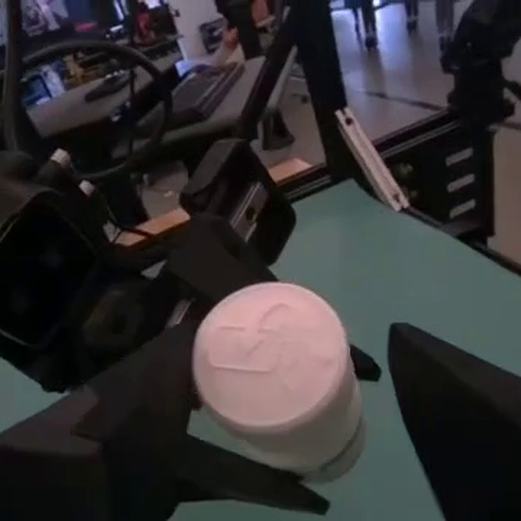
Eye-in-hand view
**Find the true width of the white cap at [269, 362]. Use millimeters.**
Something like 32 mm.

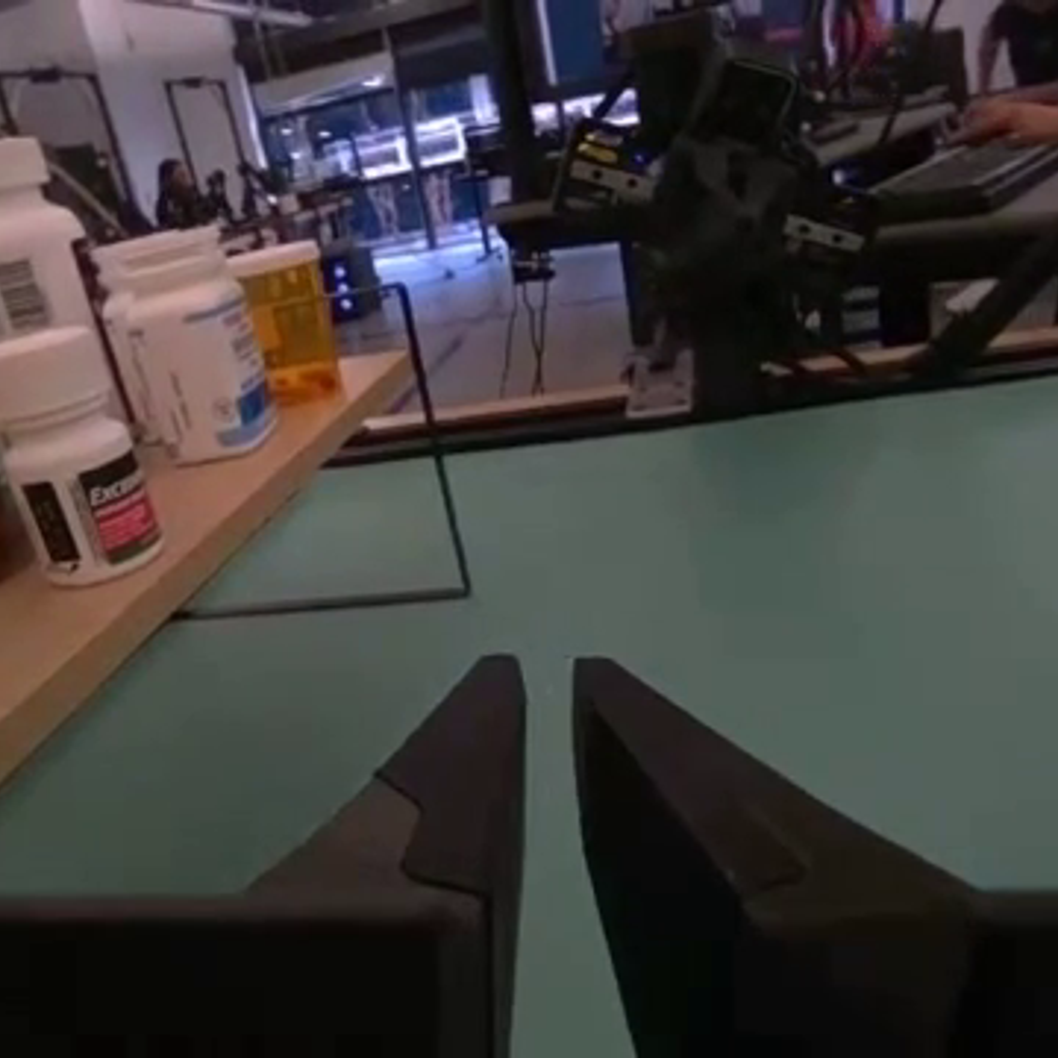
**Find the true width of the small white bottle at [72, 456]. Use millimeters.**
Something like 35 mm.

